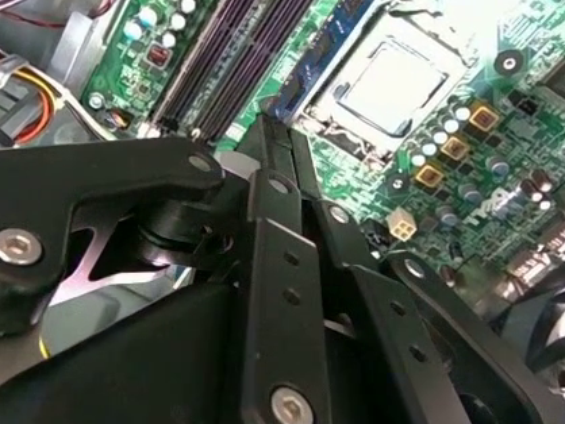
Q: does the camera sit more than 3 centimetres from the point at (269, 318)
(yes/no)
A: yes
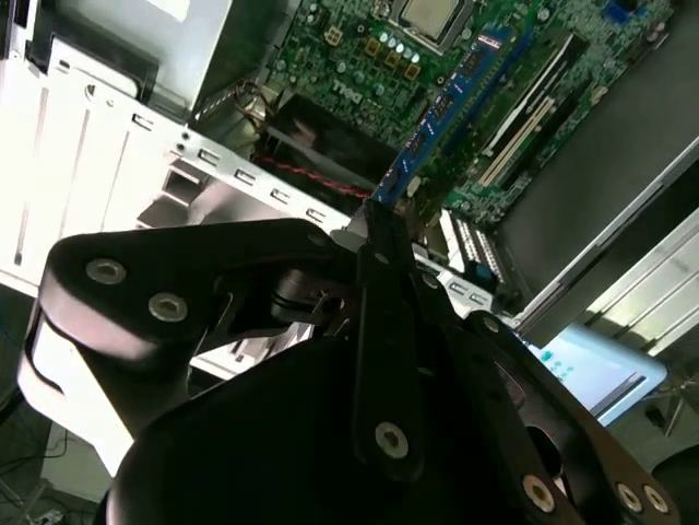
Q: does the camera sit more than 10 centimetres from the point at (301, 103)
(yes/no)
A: yes
